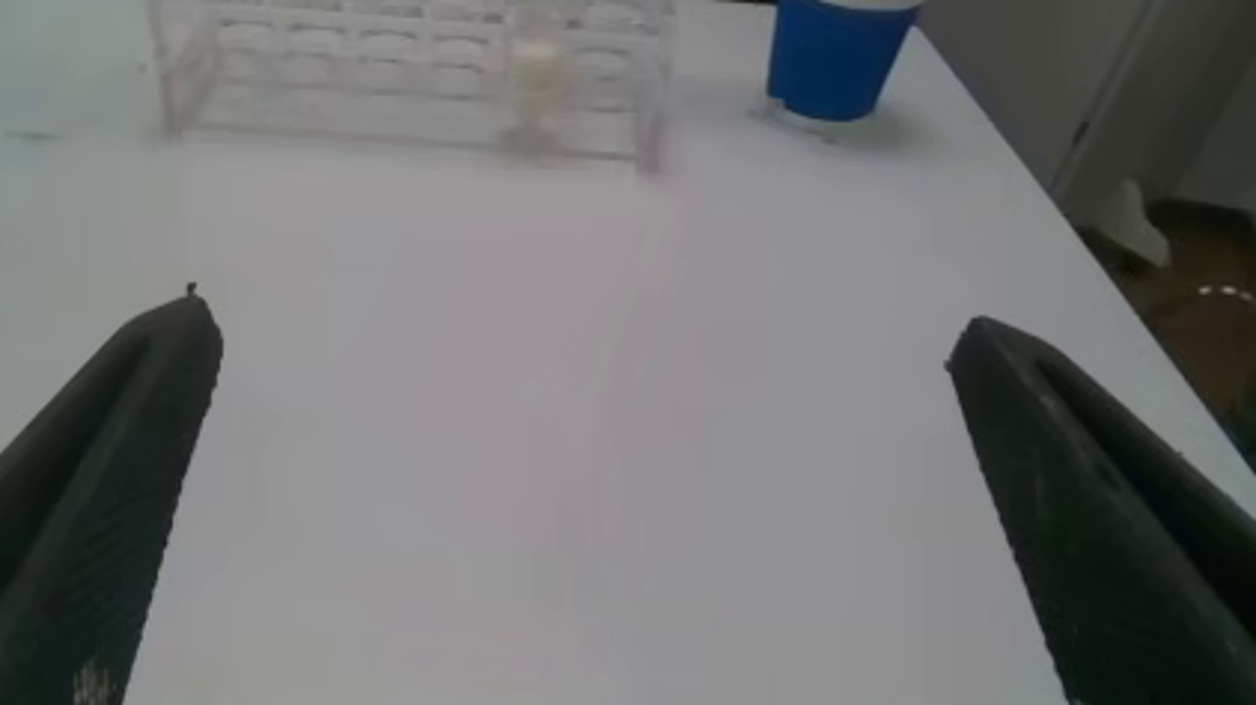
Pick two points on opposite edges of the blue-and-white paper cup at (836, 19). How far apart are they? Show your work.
Real span ≈ 6.1 cm
Edges: (778, 13), (905, 27)
Span in the image = √((905 - 778)² + (27 - 13)²) = 128 px
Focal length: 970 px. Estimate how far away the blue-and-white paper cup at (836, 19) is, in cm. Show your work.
Distance = focal length · real span / span in the image = 970 · 6.1 / 128 = 46.2 cm
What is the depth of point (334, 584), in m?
0.276
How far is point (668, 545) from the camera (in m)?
0.294
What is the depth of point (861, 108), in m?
0.506
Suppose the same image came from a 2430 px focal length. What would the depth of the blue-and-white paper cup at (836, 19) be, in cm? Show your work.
Distance = focal length · real span / span in the image = 2430 · 6.1 / 128 = 115.8 cm
